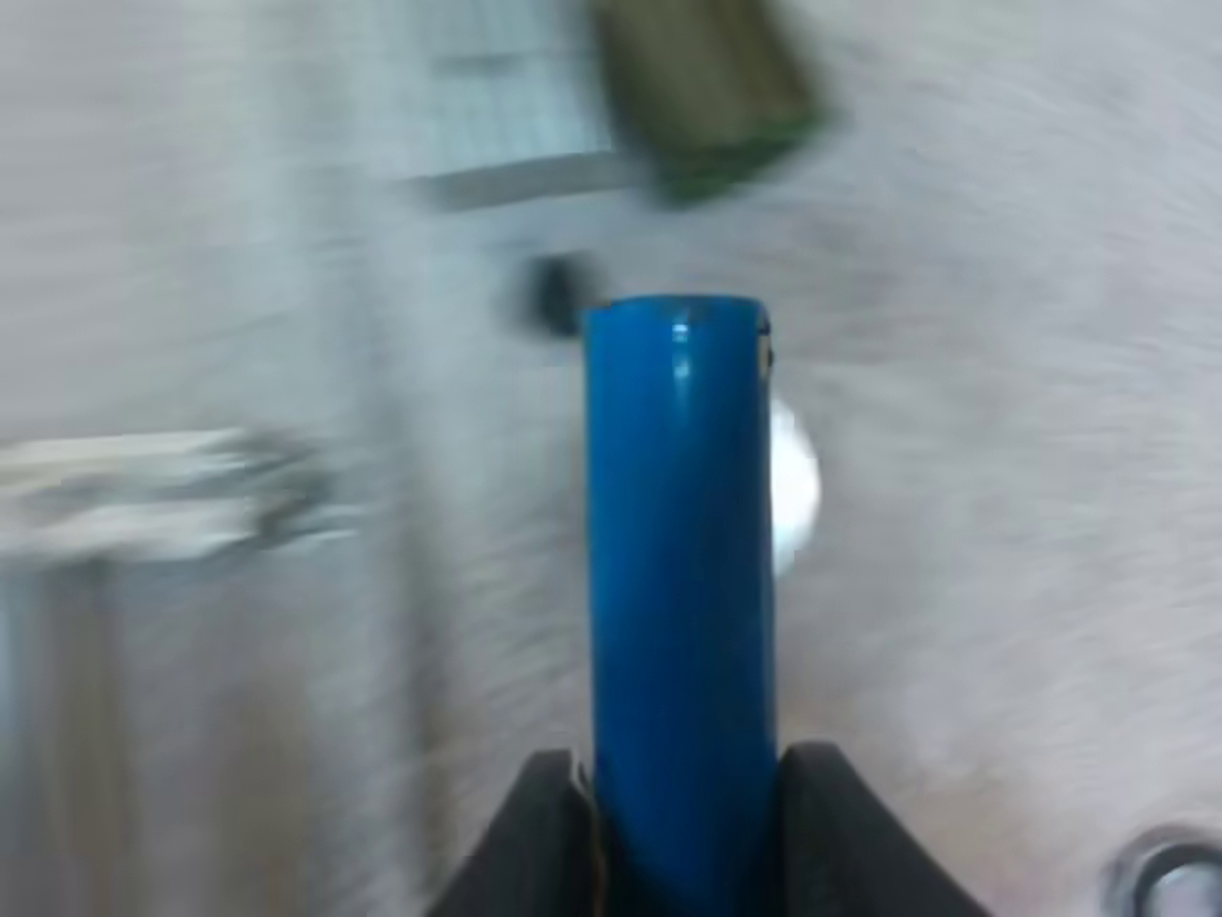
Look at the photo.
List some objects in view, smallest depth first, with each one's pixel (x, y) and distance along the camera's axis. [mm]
1. small black object: [1144, 866], 237 mm
2. small black object: [560, 289], 244 mm

